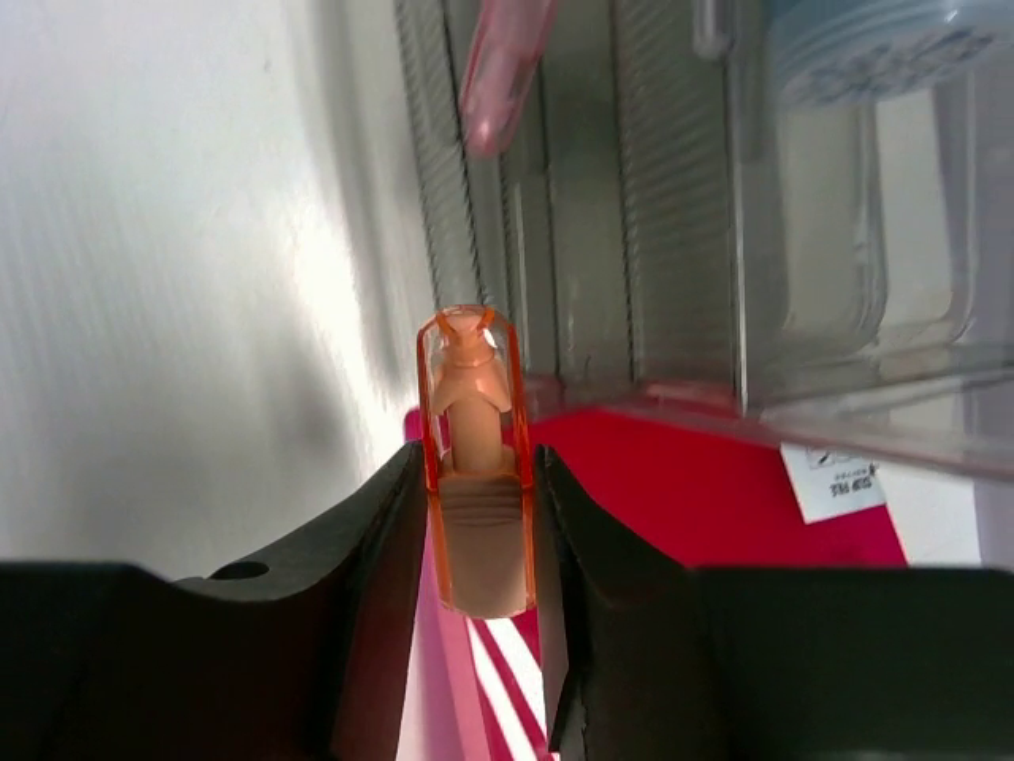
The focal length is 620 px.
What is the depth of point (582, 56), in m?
0.241
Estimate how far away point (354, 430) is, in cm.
27.8
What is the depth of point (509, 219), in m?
0.242
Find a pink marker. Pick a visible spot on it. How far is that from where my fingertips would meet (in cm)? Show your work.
Where the fingertips would meet: at (481, 459), depth: about 14.9 cm
Pink marker: at (512, 30), depth: about 21.8 cm
Ahead = object depth - fingertip depth = 21.8 - 14.9 = 6.9 cm
Right of the fingertips: about 0.8 cm
Down from the fingertips: about -14.4 cm
Distance = sqrt(ahead^2 + right^2 + down^2) = sqrt(6.9^2 + 0.8^2 + (-14.4)^2) = 16.0 cm
